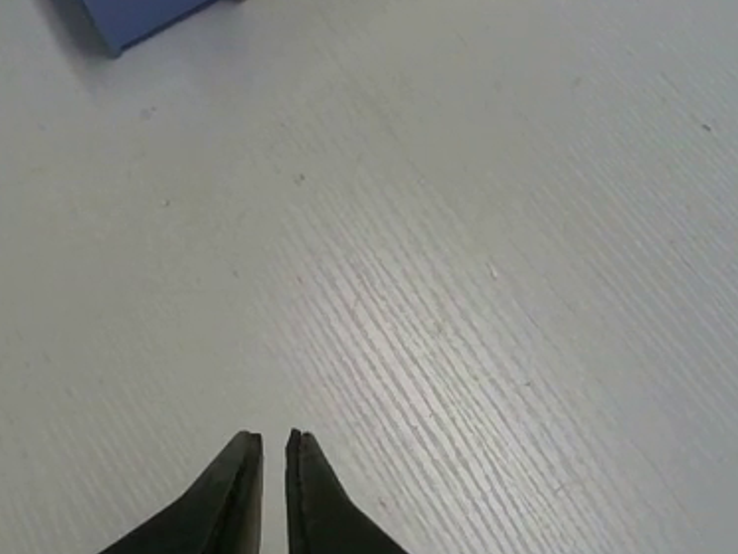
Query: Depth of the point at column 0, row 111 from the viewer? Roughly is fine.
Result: 13 in
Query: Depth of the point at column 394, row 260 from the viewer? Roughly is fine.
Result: 12 in
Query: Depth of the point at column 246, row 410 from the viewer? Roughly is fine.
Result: 11 in
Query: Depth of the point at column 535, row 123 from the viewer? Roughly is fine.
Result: 13 in
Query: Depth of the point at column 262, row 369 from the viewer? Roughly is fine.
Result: 11 in
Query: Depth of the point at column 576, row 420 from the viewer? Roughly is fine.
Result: 11 in
